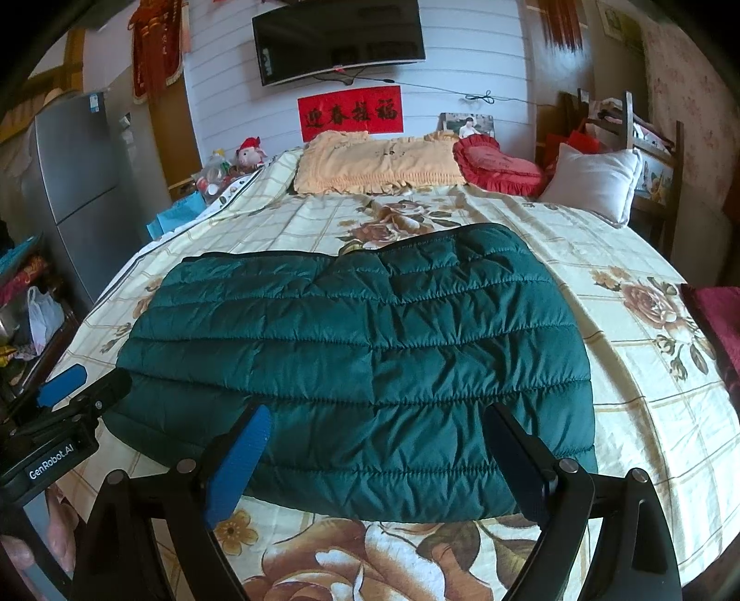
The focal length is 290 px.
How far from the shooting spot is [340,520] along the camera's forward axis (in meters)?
0.177

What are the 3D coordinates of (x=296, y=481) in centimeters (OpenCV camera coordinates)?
(-4.6, 9.3, 15.2)

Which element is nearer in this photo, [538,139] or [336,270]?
[336,270]

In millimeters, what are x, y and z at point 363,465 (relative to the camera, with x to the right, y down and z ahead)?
(-5, 79, 152)

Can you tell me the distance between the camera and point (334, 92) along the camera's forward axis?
3.208 ft

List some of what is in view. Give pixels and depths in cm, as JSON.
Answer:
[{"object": "puffy dark-green quilted jacket", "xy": [361, 352], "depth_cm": 19.0}]

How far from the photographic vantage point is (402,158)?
3.080 feet

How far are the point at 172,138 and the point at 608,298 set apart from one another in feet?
6.647

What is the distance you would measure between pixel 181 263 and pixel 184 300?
0.109 metres

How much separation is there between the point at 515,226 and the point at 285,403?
551 millimetres

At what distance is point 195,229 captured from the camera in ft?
2.305

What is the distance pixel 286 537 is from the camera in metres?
0.165

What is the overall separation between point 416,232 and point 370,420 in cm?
41.3

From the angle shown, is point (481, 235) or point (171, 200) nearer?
point (481, 235)

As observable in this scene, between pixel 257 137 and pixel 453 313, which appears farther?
pixel 257 137

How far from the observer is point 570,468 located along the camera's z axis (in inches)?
2.44

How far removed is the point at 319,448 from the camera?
0.156 meters

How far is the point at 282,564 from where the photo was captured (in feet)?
0.485
